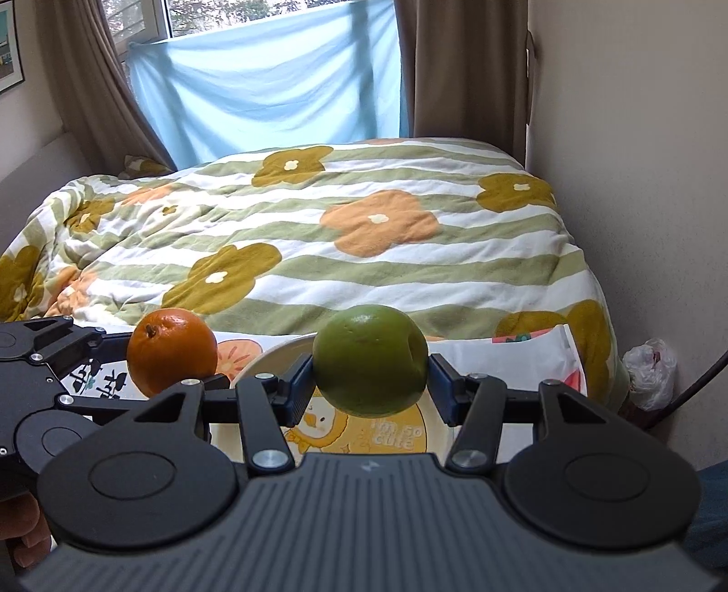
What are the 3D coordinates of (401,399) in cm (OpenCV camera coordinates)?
(1.2, 4.4, 12.2)

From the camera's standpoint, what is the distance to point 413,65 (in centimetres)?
113.6

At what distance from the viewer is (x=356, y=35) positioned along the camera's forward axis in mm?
1137

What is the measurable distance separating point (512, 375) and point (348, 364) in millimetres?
241

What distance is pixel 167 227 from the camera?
92.6cm

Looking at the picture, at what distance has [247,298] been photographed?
646 millimetres

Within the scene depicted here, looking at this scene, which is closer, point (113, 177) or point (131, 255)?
point (131, 255)

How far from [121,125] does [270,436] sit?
187.0 centimetres

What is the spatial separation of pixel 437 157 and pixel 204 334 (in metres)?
1.01

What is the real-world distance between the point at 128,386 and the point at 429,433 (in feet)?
1.13

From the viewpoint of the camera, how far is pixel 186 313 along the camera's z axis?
18.4 cm

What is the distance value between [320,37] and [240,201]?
0.81m

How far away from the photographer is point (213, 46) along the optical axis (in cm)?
111.4

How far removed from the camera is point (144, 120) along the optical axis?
1.26 meters

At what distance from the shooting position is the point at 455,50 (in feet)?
3.31

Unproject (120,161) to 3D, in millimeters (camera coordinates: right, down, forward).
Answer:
(-1328, -651, 1378)

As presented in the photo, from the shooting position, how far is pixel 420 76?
3.625 ft

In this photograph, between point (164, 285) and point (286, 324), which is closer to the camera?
point (286, 324)

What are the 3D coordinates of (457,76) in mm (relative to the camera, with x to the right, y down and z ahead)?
(342, -786, 1090)

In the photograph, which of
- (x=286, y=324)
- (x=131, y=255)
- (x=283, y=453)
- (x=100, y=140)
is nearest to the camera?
(x=283, y=453)

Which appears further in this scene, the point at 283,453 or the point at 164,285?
the point at 164,285

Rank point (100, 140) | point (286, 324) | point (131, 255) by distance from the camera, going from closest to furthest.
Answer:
1. point (286, 324)
2. point (131, 255)
3. point (100, 140)

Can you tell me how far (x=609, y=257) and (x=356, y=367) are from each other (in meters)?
0.93
